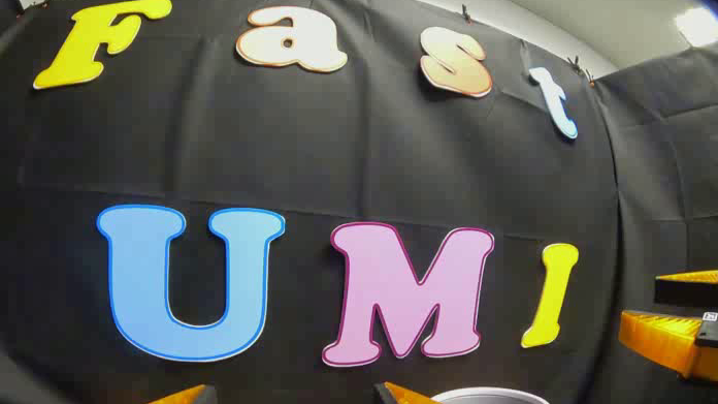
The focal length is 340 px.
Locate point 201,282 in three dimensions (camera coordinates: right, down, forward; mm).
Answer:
(-256, 148, 481)

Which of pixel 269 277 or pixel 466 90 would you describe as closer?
pixel 269 277

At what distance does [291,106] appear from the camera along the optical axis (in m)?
0.578

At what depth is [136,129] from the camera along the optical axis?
475 mm

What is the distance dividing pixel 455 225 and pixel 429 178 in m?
0.115

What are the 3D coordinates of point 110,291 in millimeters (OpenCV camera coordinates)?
(-413, 163, 419)

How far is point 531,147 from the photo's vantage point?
2.385ft

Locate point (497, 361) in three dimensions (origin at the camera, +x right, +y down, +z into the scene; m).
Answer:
(0.339, 0.391, 0.630)

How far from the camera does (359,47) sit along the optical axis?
25.70 inches

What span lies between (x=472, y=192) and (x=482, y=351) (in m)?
0.385

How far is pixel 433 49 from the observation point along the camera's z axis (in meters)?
0.706

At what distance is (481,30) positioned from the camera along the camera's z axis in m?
0.778

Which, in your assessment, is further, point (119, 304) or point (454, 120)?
point (454, 120)

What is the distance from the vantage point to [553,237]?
0.704 m

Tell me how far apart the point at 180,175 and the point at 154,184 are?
48 mm

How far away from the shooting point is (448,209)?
63.3 cm

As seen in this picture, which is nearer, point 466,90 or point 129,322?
point 129,322

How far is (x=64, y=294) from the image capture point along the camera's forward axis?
1.273 ft

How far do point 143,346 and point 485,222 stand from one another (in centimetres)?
70.8

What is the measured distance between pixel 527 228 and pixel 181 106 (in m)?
0.763

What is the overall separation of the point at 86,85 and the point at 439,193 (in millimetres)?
752
